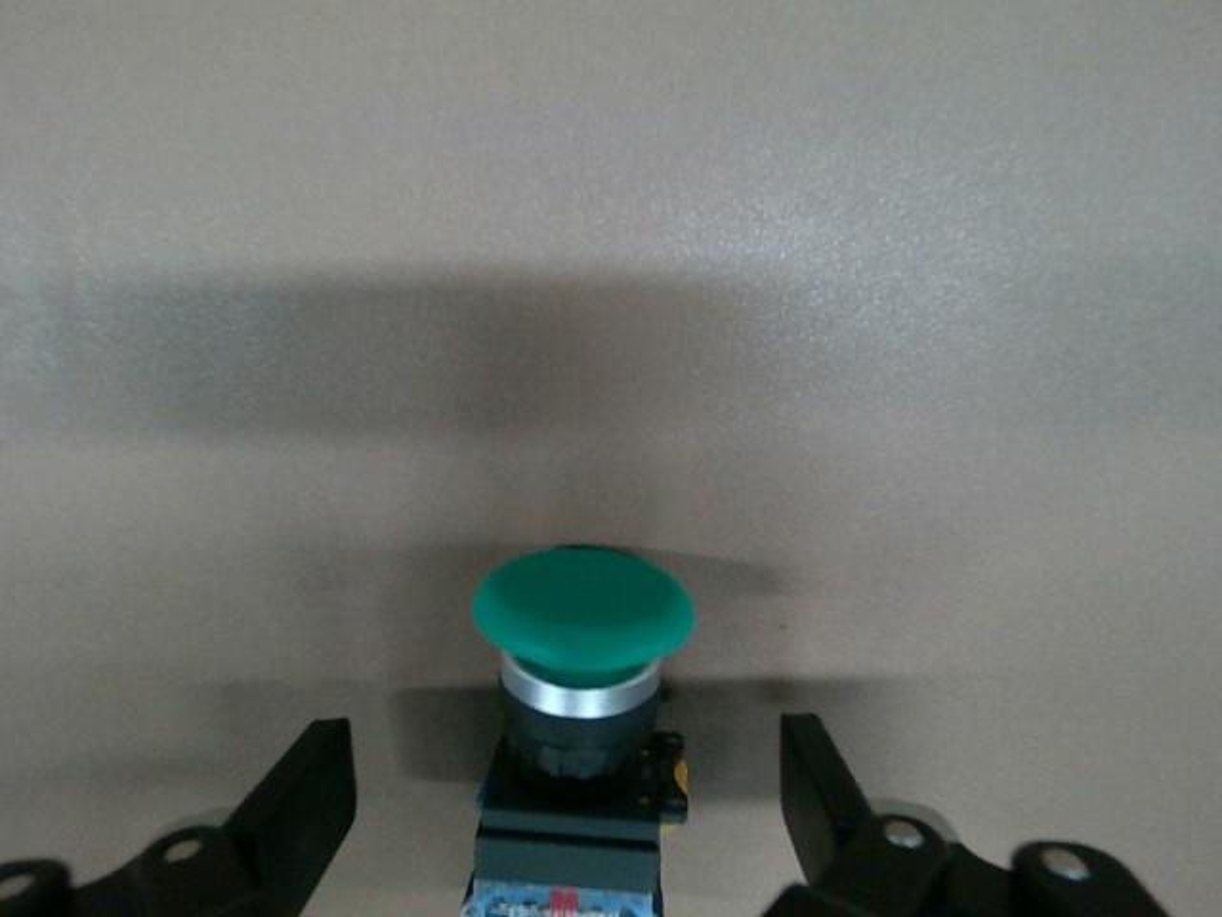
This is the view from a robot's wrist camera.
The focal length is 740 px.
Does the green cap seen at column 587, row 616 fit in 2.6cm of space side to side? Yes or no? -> no
